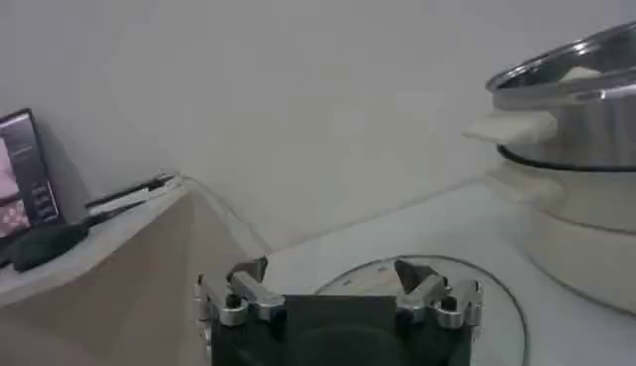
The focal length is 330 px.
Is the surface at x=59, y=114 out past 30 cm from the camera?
yes
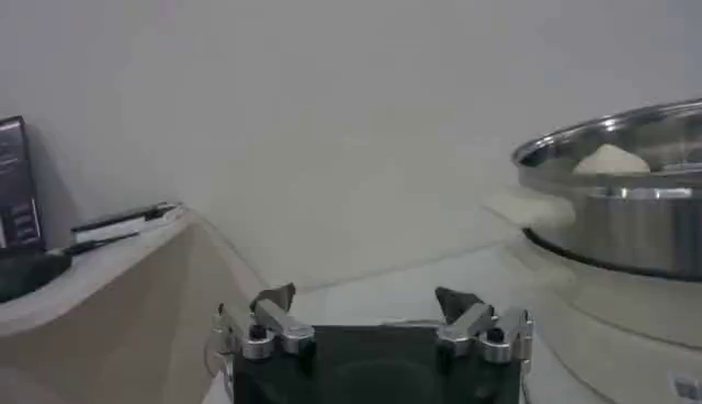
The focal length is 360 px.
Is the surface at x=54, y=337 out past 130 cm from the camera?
no
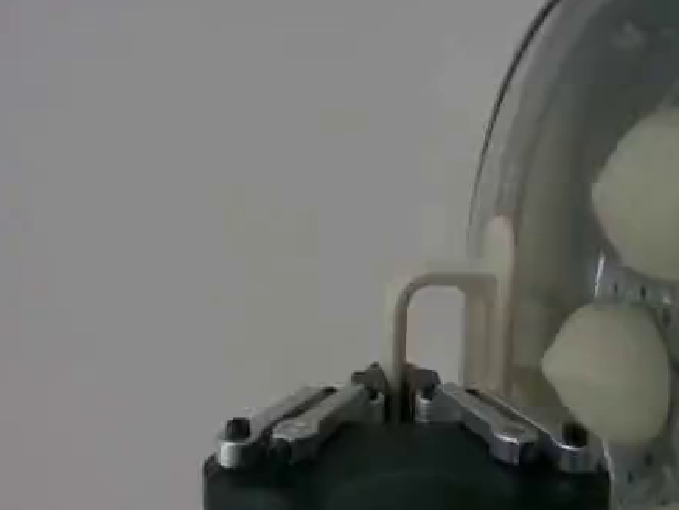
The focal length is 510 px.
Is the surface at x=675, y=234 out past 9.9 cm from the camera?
yes
